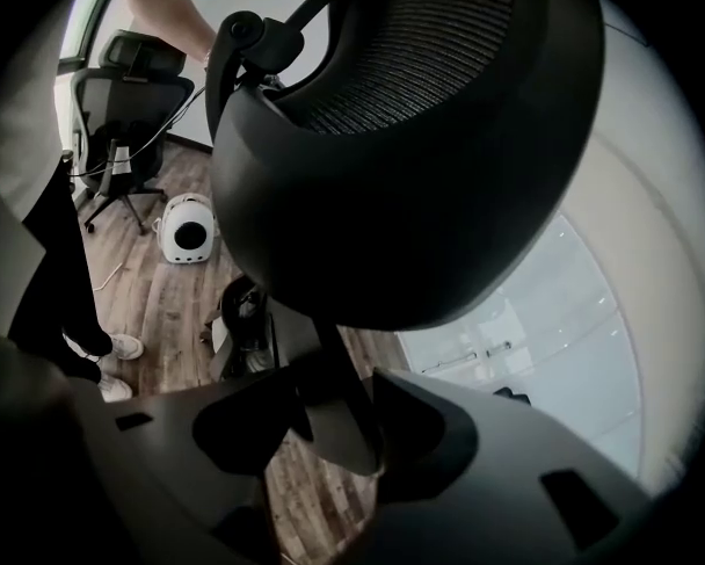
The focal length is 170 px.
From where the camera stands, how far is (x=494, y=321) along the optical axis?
1.528m

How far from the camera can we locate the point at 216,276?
1.027m

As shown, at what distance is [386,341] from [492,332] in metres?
1.172

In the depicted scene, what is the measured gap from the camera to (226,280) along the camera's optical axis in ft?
3.530

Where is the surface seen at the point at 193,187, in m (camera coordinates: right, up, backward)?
(-1.710, 1.047, -1.337)

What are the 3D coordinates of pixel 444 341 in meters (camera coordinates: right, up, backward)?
(1.017, -0.645, -1.757)

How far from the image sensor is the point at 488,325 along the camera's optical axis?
1564 mm

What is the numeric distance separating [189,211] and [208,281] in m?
0.466

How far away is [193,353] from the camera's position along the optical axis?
69.8 centimetres

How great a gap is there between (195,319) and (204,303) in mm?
125

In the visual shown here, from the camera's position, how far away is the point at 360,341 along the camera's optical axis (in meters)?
1.708

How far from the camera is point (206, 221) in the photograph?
32.93 inches

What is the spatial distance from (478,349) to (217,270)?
2.408m

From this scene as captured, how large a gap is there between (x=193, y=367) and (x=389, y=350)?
1.847 m

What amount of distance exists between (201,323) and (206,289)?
23.9cm

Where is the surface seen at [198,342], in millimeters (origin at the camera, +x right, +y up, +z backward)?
(-854, -337, -747)

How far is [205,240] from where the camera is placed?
34.79 inches

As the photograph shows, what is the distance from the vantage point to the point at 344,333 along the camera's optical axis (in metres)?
1.629
